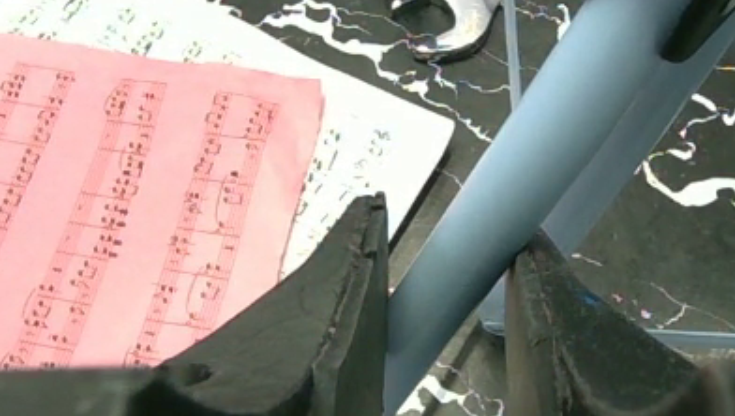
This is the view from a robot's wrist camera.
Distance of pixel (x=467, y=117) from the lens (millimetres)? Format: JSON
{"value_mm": 376}

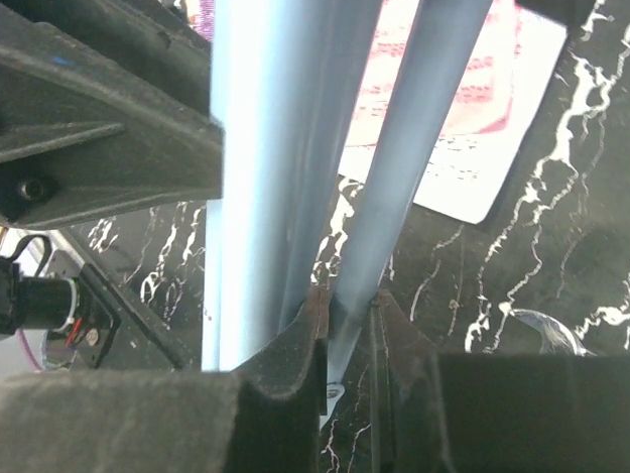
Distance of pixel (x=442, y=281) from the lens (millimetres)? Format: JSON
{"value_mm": 276}

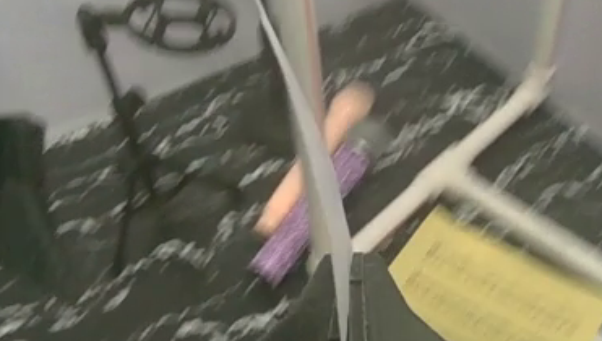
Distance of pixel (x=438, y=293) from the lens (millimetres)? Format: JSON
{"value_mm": 701}

